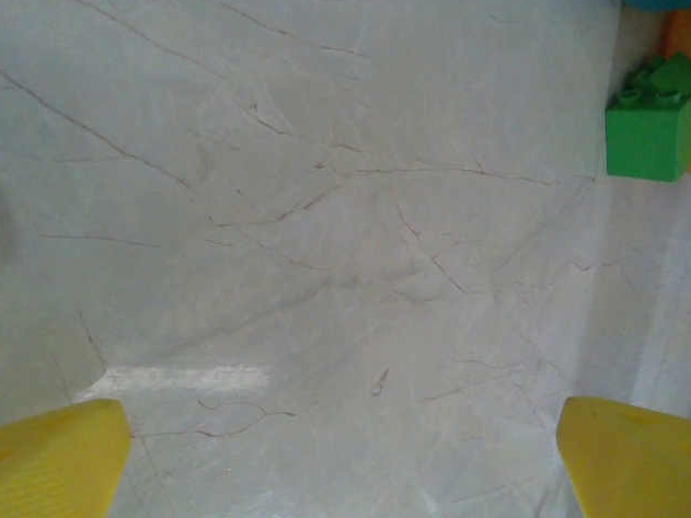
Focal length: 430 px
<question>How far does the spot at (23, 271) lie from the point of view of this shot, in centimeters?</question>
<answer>8.8 centimeters</answer>
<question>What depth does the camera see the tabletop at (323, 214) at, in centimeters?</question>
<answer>13.0 centimeters</answer>
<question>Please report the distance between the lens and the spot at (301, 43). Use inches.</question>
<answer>4.4 inches</answer>
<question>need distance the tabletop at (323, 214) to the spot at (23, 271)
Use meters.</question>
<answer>0.075 meters</answer>
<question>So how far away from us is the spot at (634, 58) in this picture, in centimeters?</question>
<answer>21.8 centimeters</answer>
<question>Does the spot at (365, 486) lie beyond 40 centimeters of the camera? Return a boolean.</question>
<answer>false</answer>
